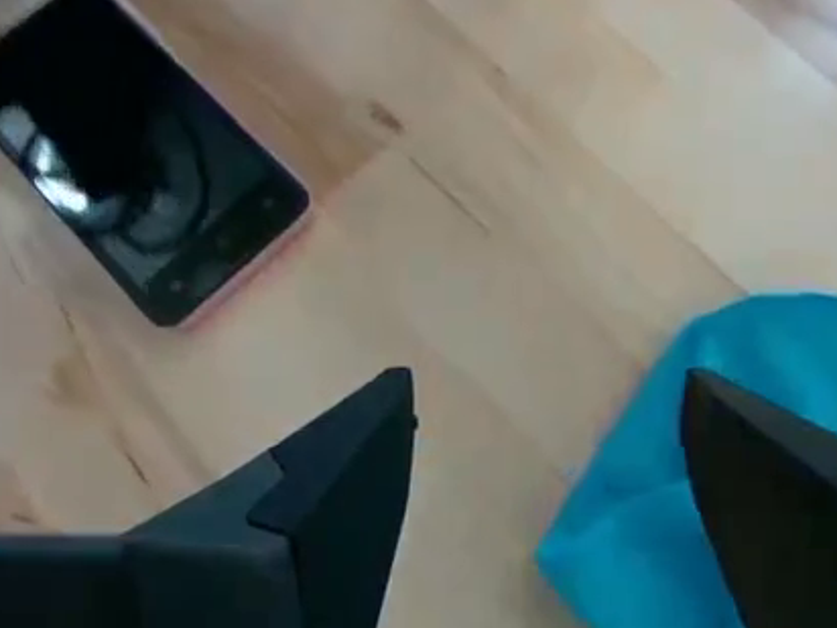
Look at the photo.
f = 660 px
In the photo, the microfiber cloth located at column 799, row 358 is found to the right of the gripper.
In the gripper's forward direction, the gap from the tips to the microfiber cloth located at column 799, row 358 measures 10.2 centimetres.
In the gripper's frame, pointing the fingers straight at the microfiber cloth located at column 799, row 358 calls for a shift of 8.6 centimetres to the right and 4.1 centimetres down.
